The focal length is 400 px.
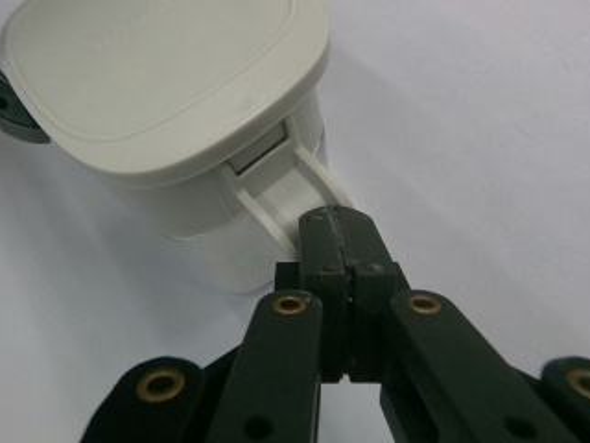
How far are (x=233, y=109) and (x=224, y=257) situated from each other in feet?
0.204

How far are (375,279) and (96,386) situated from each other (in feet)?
0.502

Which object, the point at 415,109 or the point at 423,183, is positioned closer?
the point at 423,183

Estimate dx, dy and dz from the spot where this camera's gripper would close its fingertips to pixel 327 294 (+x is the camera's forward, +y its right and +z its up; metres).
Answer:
(-0.032, -0.004, -0.008)

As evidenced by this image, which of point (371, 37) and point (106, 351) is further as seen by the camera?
point (371, 37)

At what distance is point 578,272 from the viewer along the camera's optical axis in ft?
0.535

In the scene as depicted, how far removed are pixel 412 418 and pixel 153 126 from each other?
3.28 inches

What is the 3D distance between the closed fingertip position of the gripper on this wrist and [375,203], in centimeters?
8.7

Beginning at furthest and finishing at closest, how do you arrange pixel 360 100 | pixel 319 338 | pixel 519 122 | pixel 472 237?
pixel 360 100 > pixel 519 122 > pixel 472 237 > pixel 319 338

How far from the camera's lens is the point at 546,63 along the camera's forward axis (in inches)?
8.44

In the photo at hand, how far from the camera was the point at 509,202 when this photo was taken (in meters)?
0.182

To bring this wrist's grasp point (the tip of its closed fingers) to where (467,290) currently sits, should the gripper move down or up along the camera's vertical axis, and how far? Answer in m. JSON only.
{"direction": "down", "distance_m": 0.023}

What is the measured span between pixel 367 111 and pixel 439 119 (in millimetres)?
38

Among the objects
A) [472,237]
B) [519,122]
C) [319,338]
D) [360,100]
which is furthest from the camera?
[360,100]

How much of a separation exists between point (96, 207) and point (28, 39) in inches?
4.71

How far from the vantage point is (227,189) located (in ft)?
0.309

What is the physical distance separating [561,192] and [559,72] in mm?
76

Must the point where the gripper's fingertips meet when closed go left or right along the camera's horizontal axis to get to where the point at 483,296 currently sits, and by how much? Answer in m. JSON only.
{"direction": "right", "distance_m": 0.069}

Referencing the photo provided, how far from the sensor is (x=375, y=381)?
0.079 metres

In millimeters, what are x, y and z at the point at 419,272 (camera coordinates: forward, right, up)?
(175, 54, -22)

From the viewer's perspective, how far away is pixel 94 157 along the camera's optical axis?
0.311 ft

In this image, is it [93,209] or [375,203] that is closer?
[375,203]

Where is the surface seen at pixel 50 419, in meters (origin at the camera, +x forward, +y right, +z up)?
(0.172, -0.105, -0.085)

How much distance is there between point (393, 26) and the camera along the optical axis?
246mm

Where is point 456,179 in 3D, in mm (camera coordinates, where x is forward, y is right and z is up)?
(192, 78, 20)

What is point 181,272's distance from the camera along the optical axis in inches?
7.60

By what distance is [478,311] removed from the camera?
0.536 ft
